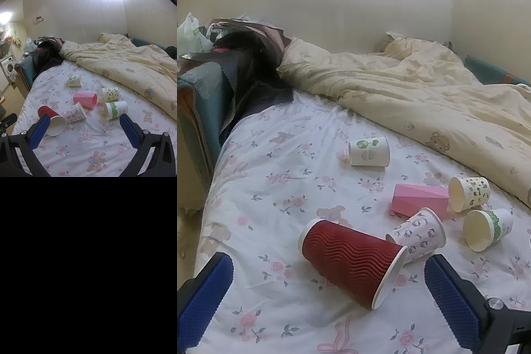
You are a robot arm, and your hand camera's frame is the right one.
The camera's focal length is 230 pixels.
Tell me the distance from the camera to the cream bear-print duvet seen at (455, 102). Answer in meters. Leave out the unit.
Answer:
0.680
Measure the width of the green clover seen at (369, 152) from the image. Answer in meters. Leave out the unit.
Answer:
0.059
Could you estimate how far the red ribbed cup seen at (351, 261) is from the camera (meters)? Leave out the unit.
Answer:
0.240
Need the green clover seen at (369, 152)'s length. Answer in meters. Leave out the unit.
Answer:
0.086
